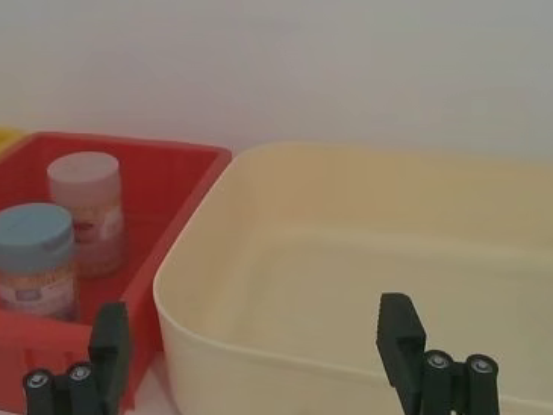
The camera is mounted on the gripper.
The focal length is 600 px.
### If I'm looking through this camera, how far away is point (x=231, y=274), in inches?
16.9 inches, roughly.

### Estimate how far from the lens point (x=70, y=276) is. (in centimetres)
Point (x=70, y=276) sits about 35.0 centimetres away.

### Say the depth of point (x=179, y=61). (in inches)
21.0 inches from the camera.

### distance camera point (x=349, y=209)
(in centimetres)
Roughly 49.0 centimetres from the viewpoint.

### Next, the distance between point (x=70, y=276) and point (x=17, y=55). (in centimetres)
Somewhere around 30.8 centimetres.

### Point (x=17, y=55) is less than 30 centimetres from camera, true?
No

